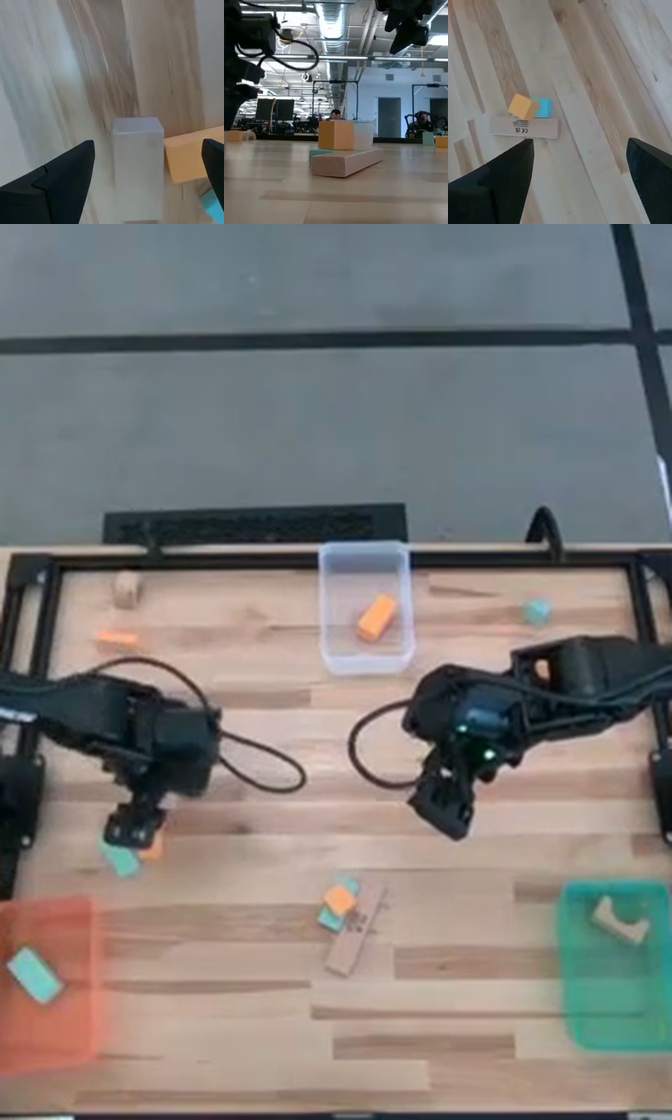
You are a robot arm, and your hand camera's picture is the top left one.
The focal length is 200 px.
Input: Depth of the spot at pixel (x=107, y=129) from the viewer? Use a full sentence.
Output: Looking through the camera, the spot at pixel (x=107, y=129) is about 14.5 centimetres away.
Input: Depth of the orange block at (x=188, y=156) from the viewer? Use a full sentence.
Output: Looking through the camera, the orange block at (x=188, y=156) is about 13.1 centimetres away.
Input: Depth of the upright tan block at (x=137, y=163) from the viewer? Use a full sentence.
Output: Looking through the camera, the upright tan block at (x=137, y=163) is about 12.1 centimetres away.
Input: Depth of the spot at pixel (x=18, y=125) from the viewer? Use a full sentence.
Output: Looking through the camera, the spot at pixel (x=18, y=125) is about 14.9 centimetres away.
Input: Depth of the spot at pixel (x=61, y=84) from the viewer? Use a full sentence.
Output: Looking through the camera, the spot at pixel (x=61, y=84) is about 13.9 centimetres away.
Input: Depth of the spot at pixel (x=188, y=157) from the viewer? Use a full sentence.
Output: Looking through the camera, the spot at pixel (x=188, y=157) is about 13.2 centimetres away.
